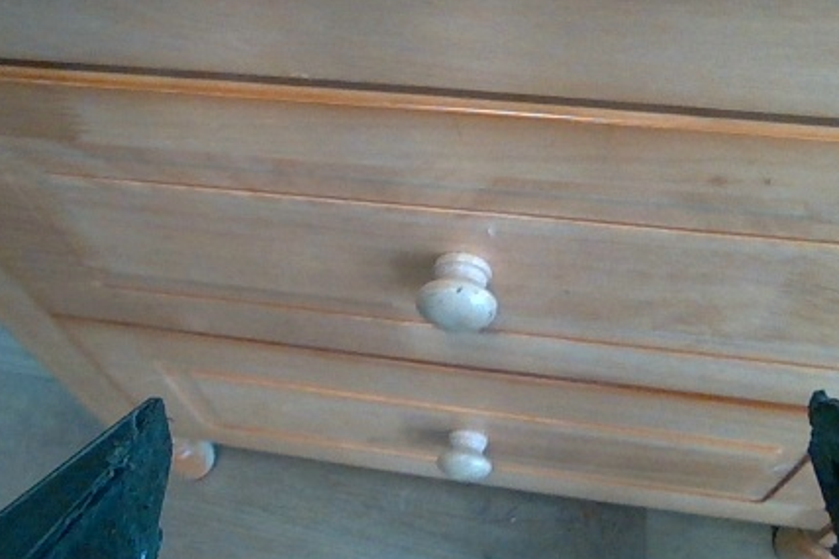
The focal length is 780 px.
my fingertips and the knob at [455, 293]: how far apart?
13.1 centimetres
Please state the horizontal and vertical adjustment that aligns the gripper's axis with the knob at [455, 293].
0.4 centimetres to the right and 5.8 centimetres down
